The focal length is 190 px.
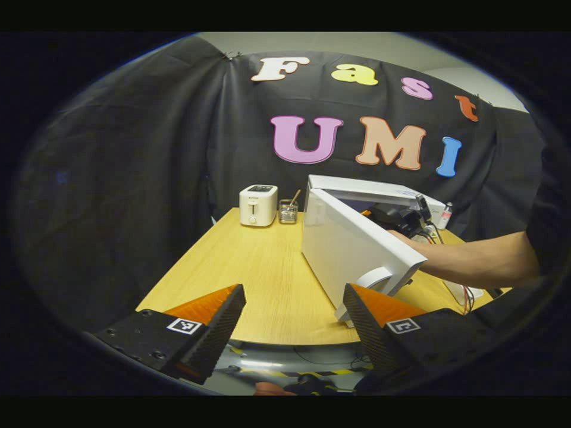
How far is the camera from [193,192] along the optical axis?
31.46 inches

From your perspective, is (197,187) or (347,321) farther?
(197,187)

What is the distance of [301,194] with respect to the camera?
2.825 feet

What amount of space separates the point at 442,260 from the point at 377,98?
808 millimetres

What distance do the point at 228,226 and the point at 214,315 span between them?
2.075 ft

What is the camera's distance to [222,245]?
0.561 m

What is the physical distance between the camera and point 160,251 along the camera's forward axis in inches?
26.11

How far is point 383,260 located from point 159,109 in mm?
748

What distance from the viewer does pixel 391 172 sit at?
765 mm

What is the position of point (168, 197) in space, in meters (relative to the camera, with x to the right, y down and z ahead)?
(-0.468, -0.078, 0.654)

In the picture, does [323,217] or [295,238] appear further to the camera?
[295,238]

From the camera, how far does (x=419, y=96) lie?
0.585 meters

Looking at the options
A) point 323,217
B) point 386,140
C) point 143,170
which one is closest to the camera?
point 323,217

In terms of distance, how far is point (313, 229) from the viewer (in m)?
0.438

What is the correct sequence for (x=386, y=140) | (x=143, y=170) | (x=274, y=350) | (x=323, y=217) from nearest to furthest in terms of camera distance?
(x=274, y=350), (x=323, y=217), (x=143, y=170), (x=386, y=140)

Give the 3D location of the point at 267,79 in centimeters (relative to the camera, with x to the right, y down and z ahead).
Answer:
(-9.0, -67.0, 63.2)

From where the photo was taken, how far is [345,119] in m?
0.693

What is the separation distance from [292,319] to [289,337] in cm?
4.7

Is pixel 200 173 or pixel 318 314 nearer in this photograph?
pixel 318 314

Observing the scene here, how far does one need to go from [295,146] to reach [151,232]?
713 millimetres

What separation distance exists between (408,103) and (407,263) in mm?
929

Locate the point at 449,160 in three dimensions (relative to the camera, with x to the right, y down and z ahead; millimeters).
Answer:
(842, -321, 669)

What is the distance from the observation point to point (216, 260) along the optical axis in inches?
18.95
